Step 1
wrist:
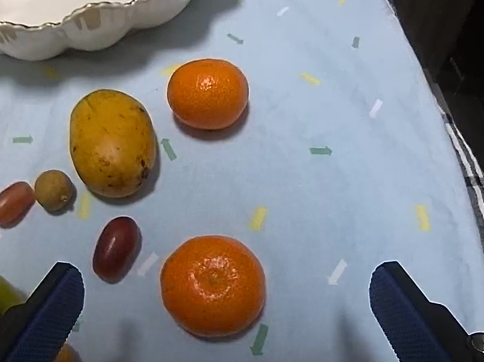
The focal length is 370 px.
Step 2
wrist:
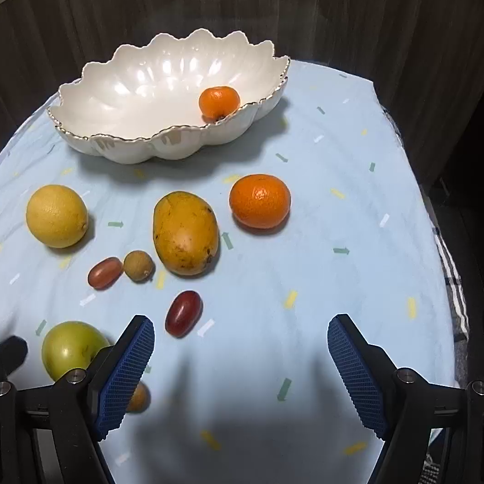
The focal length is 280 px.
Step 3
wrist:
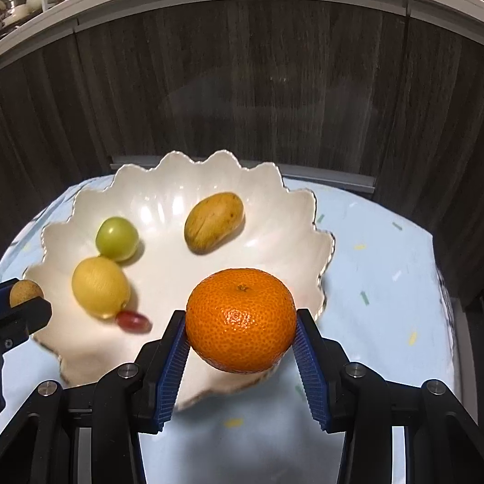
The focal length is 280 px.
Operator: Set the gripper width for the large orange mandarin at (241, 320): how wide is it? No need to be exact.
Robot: 4 centimetres
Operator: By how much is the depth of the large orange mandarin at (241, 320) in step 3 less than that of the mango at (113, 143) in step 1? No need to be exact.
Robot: 8 centimetres
